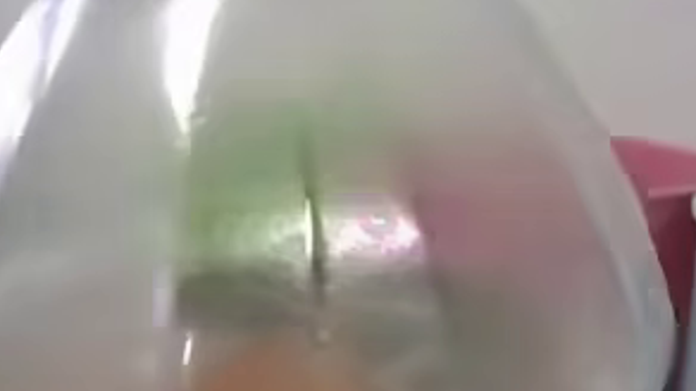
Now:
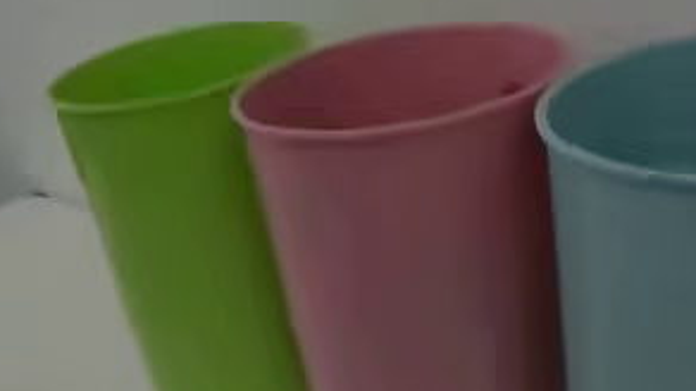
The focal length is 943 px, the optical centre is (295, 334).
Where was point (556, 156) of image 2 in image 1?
out of view
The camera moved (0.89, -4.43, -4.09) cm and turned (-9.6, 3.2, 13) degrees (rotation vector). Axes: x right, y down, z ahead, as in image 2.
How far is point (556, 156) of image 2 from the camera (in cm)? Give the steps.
Same point in image 1: out of view, so can't triangulate
Depth ≈ 34.2 cm
